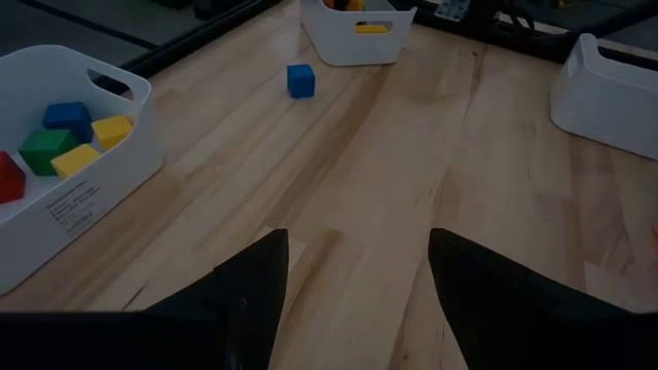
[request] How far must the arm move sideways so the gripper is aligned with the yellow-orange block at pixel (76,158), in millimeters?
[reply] My estimate is 223 mm to the left.
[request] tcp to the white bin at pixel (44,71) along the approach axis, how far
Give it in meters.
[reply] Approximately 0.223 m.
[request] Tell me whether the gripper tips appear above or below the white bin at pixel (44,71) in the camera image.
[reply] The gripper tips appear below the white bin at pixel (44,71) in the camera image.
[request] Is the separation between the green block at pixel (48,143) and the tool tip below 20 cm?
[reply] no
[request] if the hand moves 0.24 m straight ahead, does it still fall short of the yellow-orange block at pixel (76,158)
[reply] no
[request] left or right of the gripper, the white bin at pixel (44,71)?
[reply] Easy: left.
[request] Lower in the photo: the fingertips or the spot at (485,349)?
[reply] The spot at (485,349) is lower in the photo.
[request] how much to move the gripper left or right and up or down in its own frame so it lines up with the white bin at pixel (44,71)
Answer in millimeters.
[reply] The gripper should go 274 mm to the left and 53 mm up.
